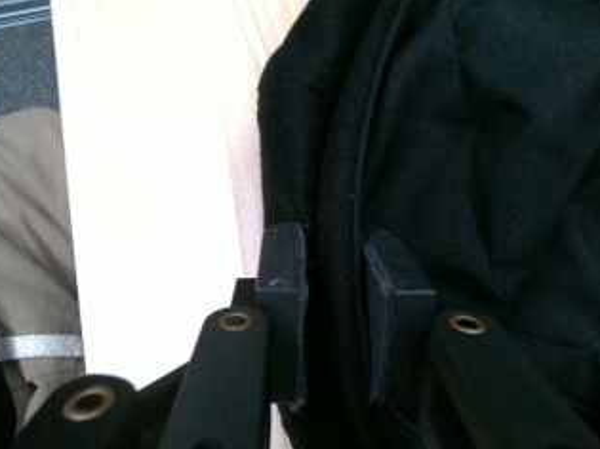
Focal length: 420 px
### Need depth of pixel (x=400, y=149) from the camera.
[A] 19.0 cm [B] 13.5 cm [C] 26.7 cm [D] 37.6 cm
B

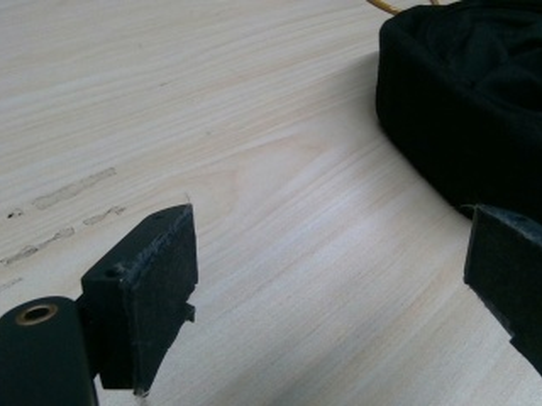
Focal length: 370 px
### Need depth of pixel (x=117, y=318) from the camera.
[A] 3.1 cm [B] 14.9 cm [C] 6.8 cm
C

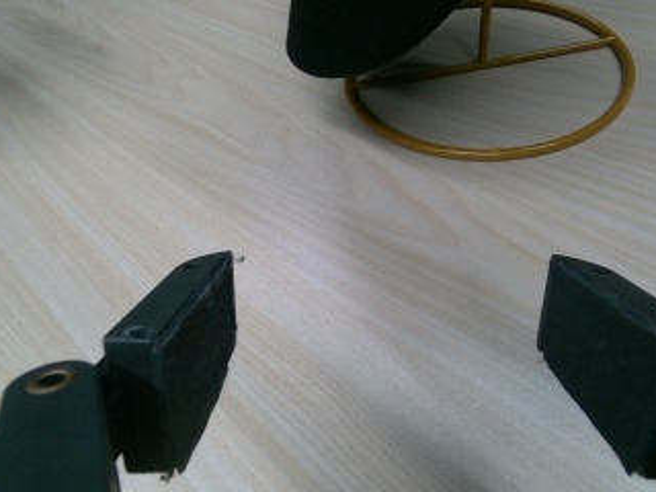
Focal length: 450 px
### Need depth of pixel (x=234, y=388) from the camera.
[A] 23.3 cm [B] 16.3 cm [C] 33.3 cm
B

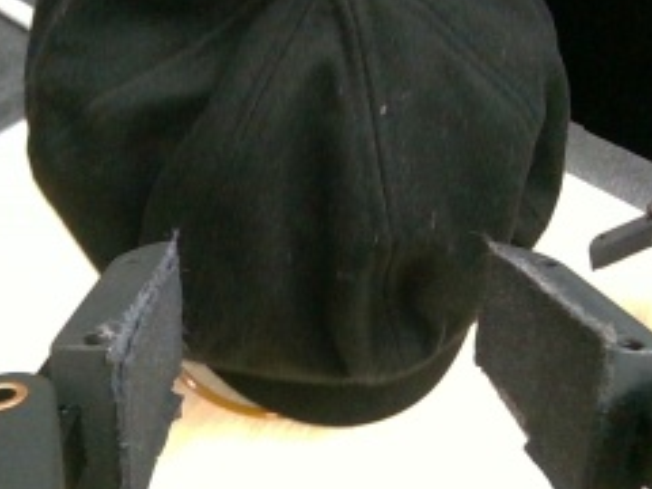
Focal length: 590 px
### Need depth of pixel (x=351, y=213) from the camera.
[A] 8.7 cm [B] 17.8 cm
B

